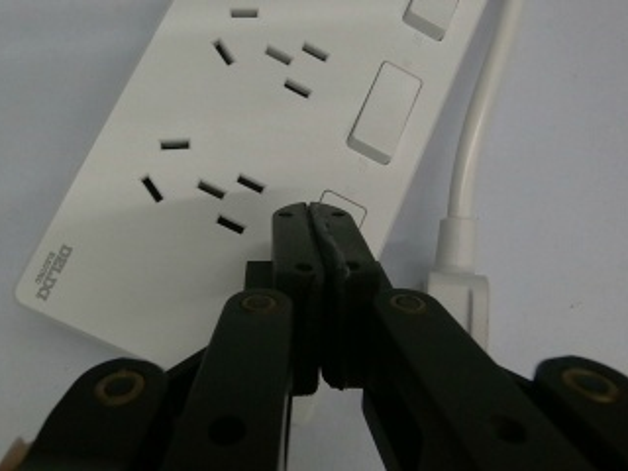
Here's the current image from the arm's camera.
power strip position in the image: <256, 148>
estimated 3D distance, the spot at <485, 95> to the spot at <283, 99>: 7 cm.
